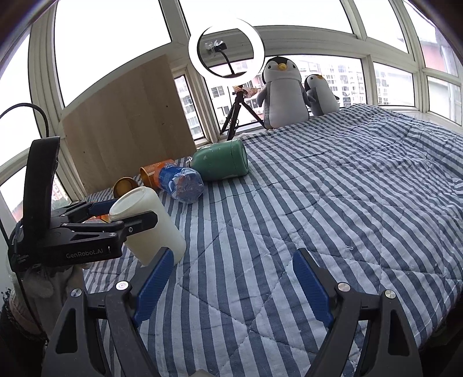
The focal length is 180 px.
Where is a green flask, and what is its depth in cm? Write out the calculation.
Position in the image: (217, 161)
Endpoints: (213, 144), (221, 179)
Size in the image = sqrt((221 - 213)**2 + (179 - 144)**2) = 36 px
Actual size ~ 7.3 cm
Depth = focal length * actual size / size in the image = 180 * 7.3 / 36 = 36.5 cm
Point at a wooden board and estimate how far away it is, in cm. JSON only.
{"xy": [130, 125], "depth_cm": 53.7}
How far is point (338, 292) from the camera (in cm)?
6.3
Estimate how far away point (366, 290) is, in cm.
11.6
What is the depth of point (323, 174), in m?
0.290
